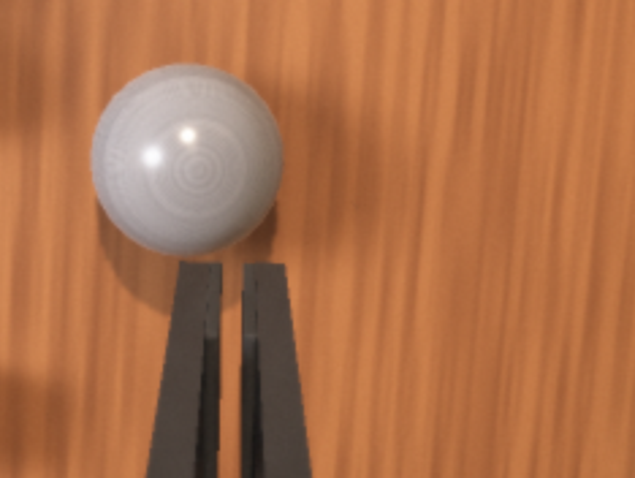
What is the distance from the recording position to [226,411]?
0.911 ft

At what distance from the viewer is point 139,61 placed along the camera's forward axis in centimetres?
25.9

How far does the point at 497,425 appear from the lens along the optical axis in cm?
29.4

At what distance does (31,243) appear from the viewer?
260 millimetres

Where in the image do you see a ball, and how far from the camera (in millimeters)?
(188, 158), 223 millimeters

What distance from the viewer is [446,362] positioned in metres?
0.29

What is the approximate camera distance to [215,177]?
22.5 centimetres

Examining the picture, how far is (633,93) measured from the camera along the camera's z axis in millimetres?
287

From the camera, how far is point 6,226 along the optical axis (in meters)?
0.26
